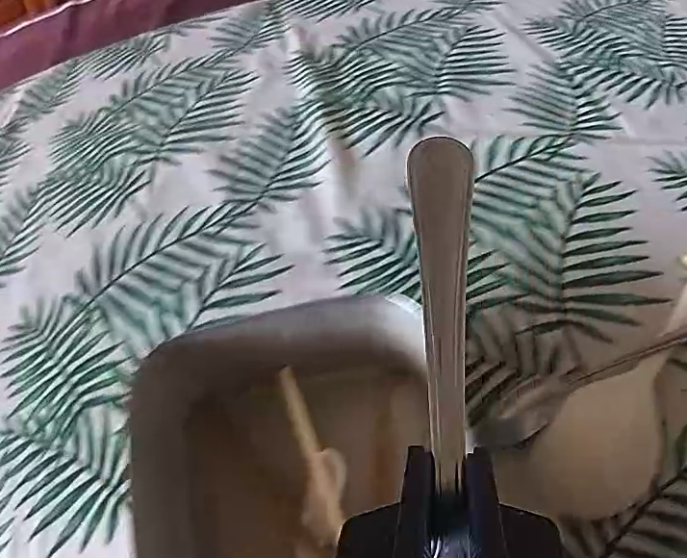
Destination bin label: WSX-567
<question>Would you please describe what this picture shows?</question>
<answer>A dark gripper holds a metal utensil by its handle above a table with a leaf-patterned cloth, a pale square container with something stick-like inside, and other utensils to the right.</answer>
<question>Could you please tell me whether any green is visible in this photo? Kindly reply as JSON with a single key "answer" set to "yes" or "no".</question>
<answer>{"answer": "yes"}</answer>
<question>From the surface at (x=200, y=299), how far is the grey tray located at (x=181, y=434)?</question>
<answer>9 centimeters</answer>
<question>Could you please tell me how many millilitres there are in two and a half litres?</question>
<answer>2,500 millilitres</answer>
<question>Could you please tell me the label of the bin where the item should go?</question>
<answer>The destination bin label is WSX-567.</answer>
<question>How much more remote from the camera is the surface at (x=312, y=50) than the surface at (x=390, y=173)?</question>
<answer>11 centimeters</answer>
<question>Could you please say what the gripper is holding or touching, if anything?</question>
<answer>The gripper is holding a shiny metal utensil handle.</answer>
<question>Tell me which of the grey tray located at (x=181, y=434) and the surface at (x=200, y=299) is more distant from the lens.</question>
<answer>the surface at (x=200, y=299)</answer>
